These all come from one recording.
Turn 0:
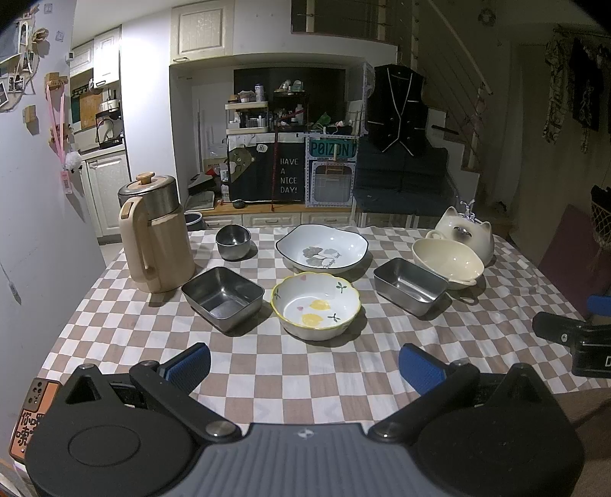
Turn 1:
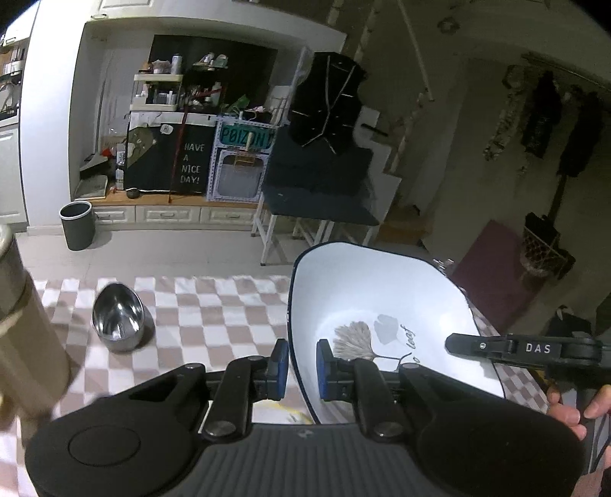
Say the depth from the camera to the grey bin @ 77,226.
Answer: Approximately 53.5 inches.
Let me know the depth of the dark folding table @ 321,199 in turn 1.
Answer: Approximately 76.6 inches.
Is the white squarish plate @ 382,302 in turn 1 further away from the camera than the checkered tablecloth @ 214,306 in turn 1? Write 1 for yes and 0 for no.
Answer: 0
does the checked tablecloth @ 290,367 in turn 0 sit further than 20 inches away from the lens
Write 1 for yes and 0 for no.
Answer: 0
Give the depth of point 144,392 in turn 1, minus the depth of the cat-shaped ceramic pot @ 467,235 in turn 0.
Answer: -21.3 inches.
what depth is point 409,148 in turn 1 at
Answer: Approximately 86.6 inches.
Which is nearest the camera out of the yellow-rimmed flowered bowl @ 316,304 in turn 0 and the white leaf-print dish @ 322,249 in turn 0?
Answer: The yellow-rimmed flowered bowl.
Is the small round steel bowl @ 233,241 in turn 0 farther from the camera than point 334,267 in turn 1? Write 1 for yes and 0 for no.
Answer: 1
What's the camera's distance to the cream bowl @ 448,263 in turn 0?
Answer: Approximately 24.9 inches.
